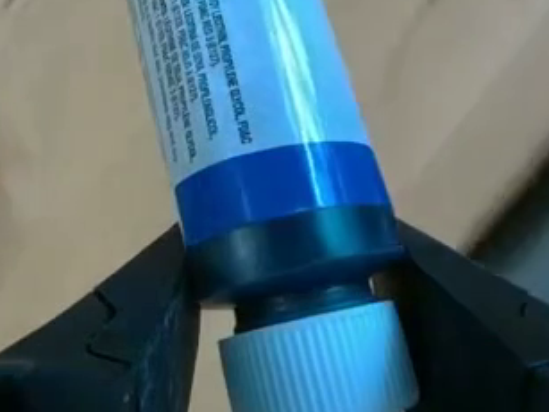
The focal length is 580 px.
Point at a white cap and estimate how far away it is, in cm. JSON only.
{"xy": [312, 366], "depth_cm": 7.4}
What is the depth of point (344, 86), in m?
0.092
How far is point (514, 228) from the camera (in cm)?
27.9
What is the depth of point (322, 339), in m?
0.075
